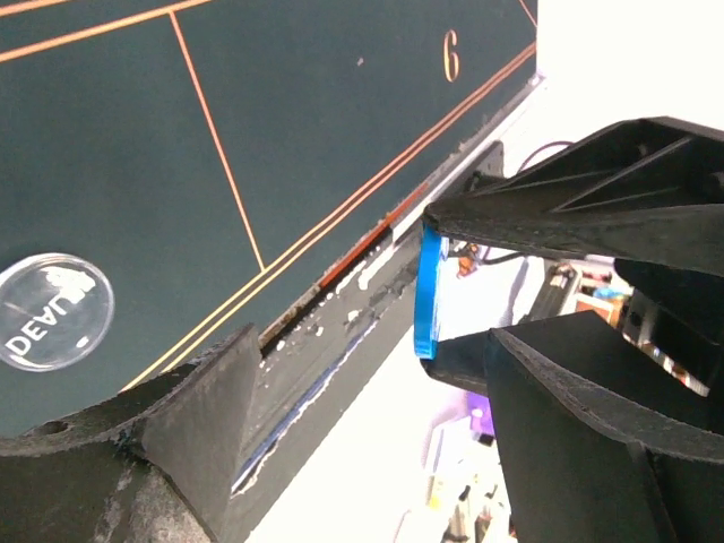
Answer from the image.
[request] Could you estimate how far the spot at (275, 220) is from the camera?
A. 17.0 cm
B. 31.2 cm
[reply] B
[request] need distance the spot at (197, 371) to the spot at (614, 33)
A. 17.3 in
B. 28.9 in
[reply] B
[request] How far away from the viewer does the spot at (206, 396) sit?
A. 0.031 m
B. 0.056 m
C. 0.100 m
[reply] C
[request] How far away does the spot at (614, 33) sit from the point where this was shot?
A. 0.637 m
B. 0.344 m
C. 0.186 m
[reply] A
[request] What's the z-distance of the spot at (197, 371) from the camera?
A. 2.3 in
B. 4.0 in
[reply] B
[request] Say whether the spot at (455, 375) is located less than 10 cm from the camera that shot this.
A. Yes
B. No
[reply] B
